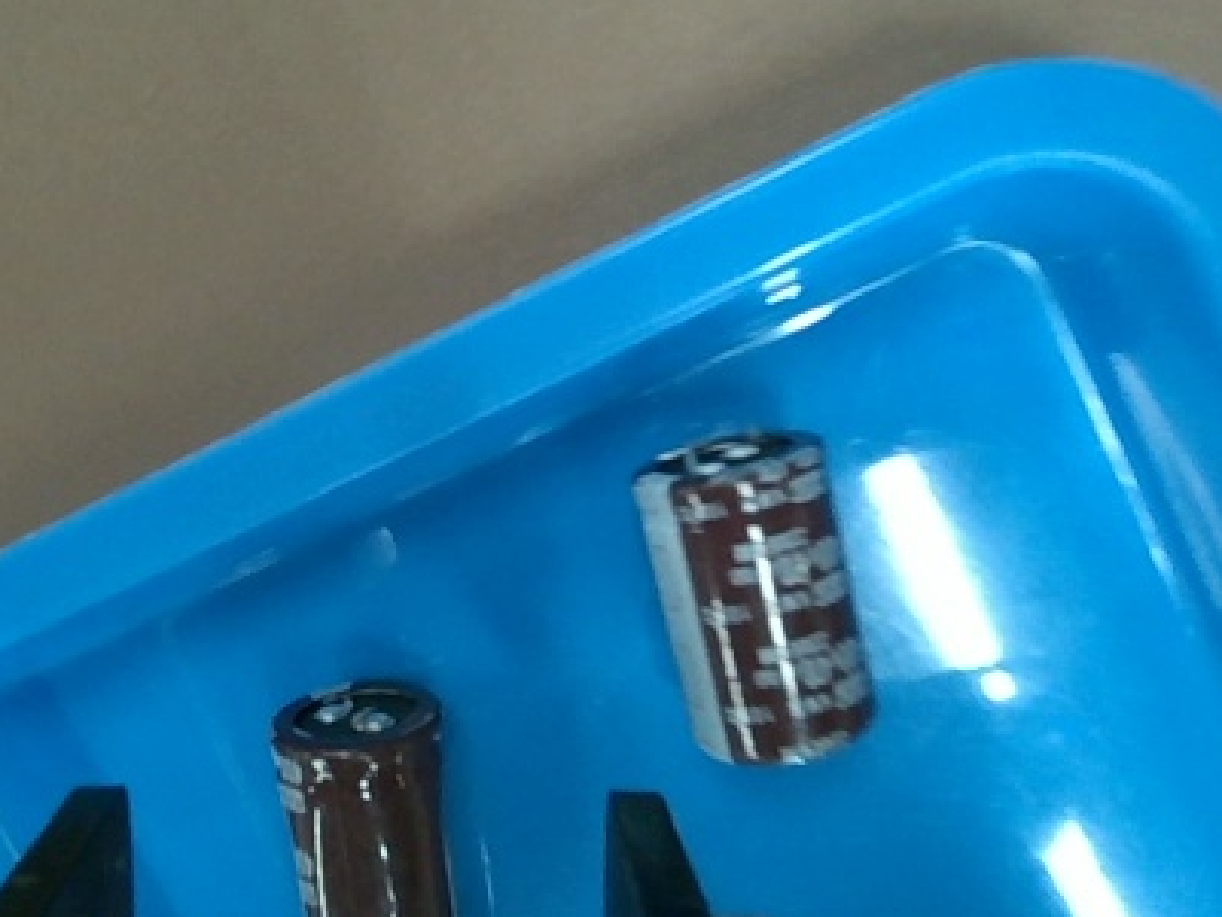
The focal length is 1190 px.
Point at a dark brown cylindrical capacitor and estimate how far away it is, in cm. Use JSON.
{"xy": [358, 750], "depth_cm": 19.2}
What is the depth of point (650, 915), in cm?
12.5
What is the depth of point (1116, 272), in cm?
17.3
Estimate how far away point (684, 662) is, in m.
0.184
